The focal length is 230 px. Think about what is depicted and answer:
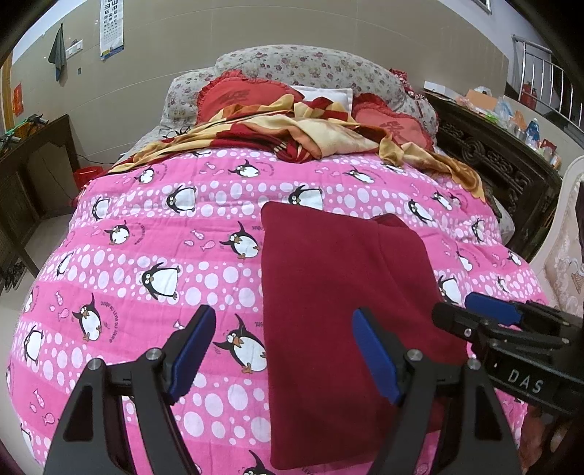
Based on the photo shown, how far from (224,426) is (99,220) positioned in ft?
1.275

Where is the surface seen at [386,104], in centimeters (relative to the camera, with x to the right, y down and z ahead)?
(49.7, -69.2, 81.5)

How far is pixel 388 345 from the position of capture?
0.259 feet

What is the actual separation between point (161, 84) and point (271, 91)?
2.661 feet

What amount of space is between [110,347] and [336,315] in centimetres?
23.7

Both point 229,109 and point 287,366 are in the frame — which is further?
point 229,109

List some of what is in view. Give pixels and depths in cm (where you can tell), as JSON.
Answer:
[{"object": "chart", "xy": [111, 29]}, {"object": "dark red garment", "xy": [336, 292], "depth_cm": 18.0}, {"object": "quilt", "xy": [204, 255], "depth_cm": 27.9}, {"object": "floral bolster", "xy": [302, 65], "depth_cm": 71.2}]

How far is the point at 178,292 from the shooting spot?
0.780 feet

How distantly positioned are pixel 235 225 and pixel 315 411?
0.831 feet

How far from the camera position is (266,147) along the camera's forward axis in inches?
15.74

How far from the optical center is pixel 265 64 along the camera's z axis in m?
0.701

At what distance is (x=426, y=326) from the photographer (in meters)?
0.156

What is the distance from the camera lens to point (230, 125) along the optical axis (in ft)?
1.467

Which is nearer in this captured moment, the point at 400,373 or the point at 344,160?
the point at 400,373

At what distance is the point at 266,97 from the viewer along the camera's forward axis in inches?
24.46

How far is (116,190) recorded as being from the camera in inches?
12.95

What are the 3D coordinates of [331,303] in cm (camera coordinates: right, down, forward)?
(4.0, 4.3, 17.3)

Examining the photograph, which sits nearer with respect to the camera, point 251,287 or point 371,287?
point 371,287
